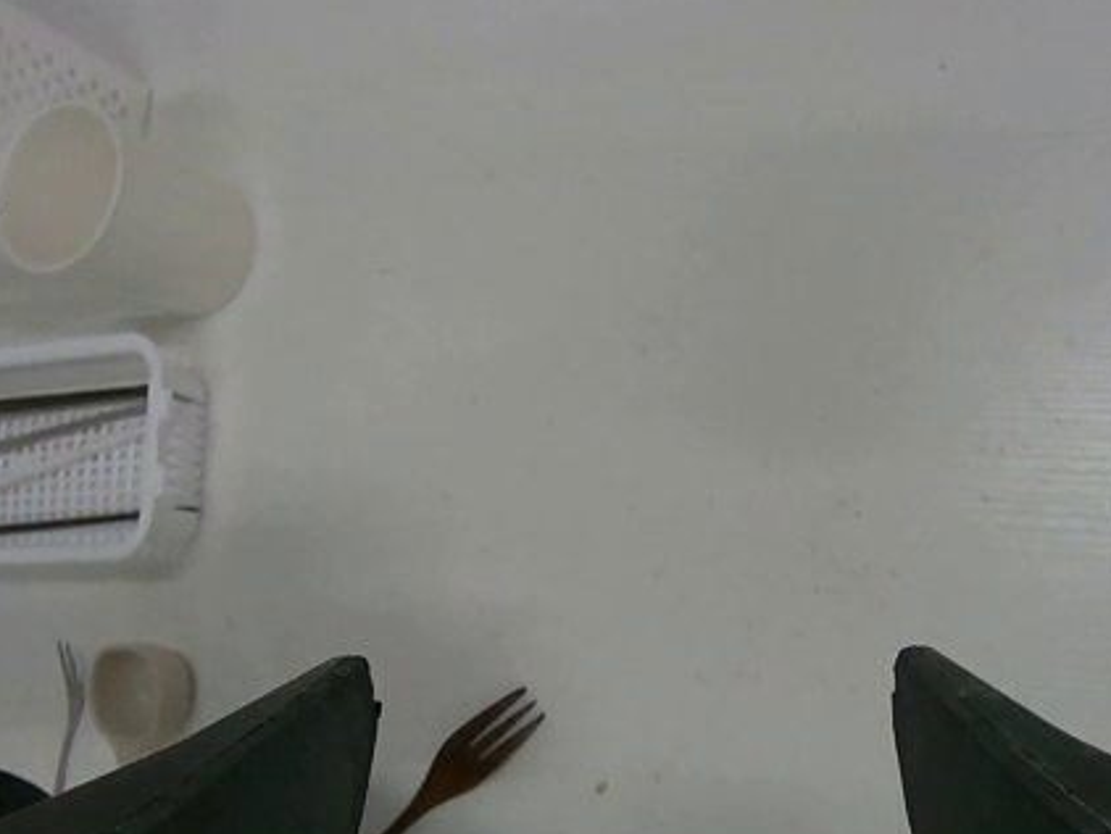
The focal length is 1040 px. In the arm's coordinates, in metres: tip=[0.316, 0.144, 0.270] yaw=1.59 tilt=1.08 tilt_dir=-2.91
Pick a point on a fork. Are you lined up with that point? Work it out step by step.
Fork: pixel (490, 735)
Going straight down, the gripper lands at: (909, 693)
Error right in the picture ≈ -0.171 m
Error up in the picture ≈ -0.015 m
Picture right, in the arm's axes = (cos(yaw), sin(yaw)) = (cos(1.59), sin(1.59)) = (-0.019, 1.000)
Picture up, in the arm's axes = (-sin(yaw), cos(yaw)) = (-1.000, -0.019)
Move = error right * picture right + error up * picture up = -0.171 * (-0.019, 1.000) + (-0.015) * (-1.000, -0.019) = (0.018, -0.171) m
Goal = tip + move = (0.316, 0.144) + (0.018, -0.171) = (0.334, -0.027) m
Length of the move = sqrt(0.018^2 + (-0.171)^2) = 0.172 m
Lined up (within 0.02 m)? 0.172 >= 0.02, so no
